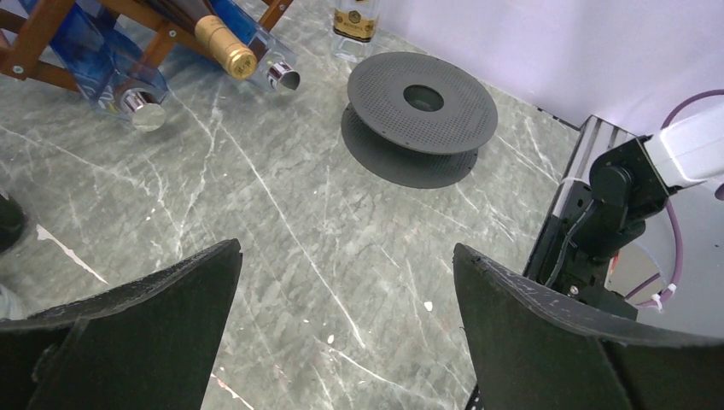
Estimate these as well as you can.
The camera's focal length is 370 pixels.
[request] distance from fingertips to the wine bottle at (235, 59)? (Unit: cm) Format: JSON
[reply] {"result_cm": 25.1}
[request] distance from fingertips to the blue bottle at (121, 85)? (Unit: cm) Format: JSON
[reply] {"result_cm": 34.5}
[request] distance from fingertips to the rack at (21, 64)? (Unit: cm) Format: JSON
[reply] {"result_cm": 42.0}
